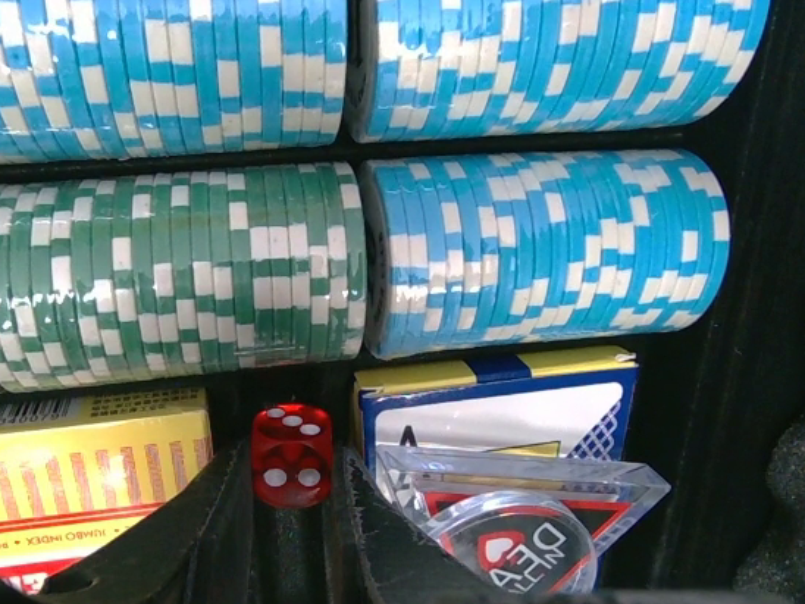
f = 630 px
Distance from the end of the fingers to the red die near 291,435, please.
About 0.6 inches from the red die near 291,435.

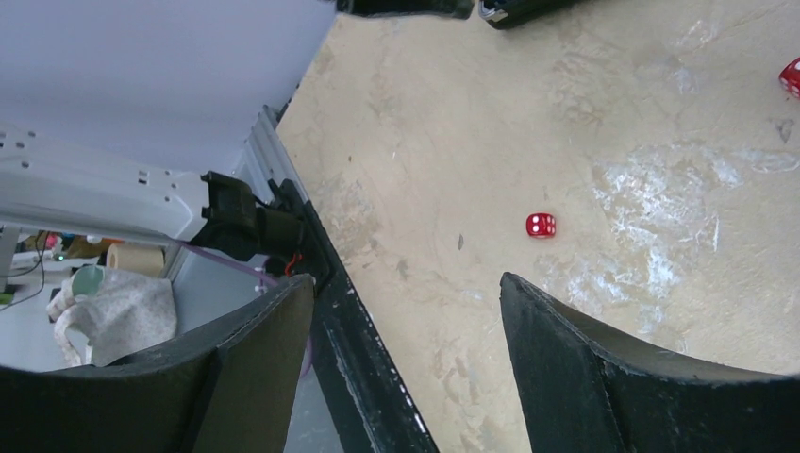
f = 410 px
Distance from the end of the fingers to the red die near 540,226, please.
About 7.9 inches from the red die near 540,226.

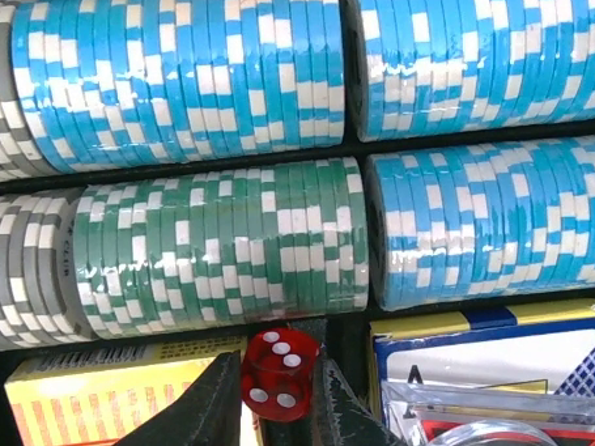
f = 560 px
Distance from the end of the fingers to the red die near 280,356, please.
About 0.1 inches from the red die near 280,356.

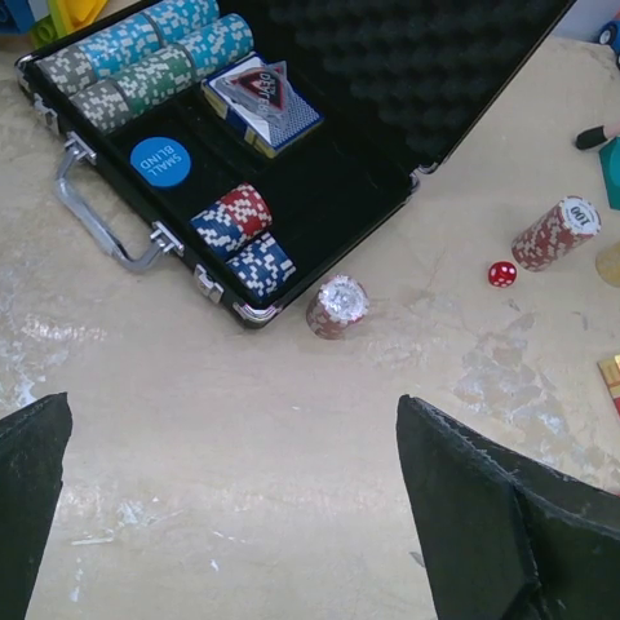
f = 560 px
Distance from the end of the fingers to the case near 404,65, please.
About 15.4 inches from the case near 404,65.

